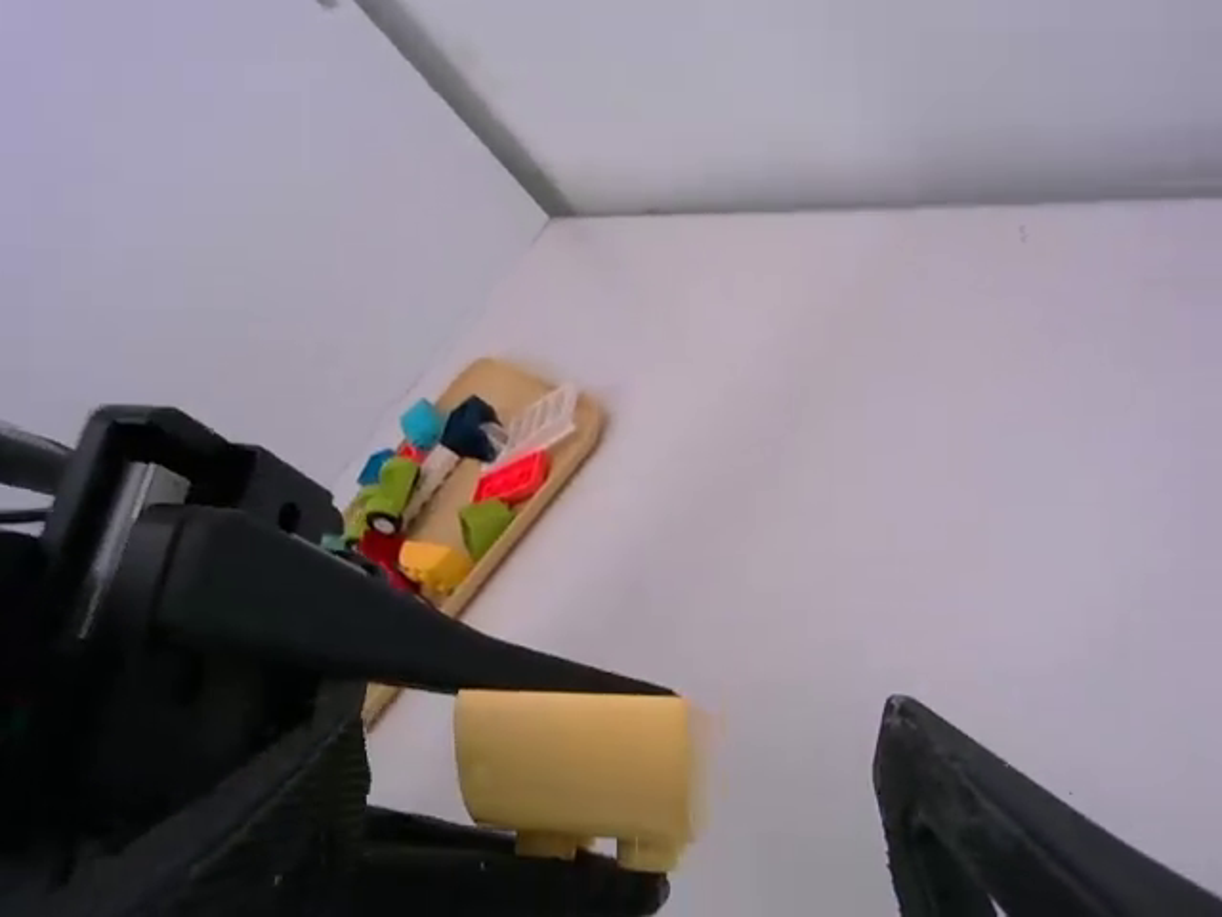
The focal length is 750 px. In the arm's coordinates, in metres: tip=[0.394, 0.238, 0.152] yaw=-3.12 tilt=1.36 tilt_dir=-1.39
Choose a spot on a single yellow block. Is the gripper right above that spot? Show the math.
Single yellow block: at (575, 755)
Going straight down, the gripper lands at: (666, 772)
Offset right in the picture ≈ -0.010 m
Offset up in the picture ≈ 0.003 m
Picture right, in the arm's axes = (cos(yaw), sin(yaw)) = (cos(-3.12), sin(-3.12)) = (-1.000, -0.022)
Picture up, in the arm's axes = (-sin(yaw), cos(yaw)) = (0.022, -1.000)
Move = offset right × picture right + offset up × picture up = -0.010 × (-1.000, -0.022) + 0.003 × (0.022, -1.000) = (0.010, -0.003) m
New position = tip + move = (0.394, 0.238) + (0.010, -0.003) = (0.404, 0.235) m
Distance to move = √(0.010² + (-0.003)²) = 0.010 m
Lined up (within 0.02 m)? 0.010 < 0.02, so yes
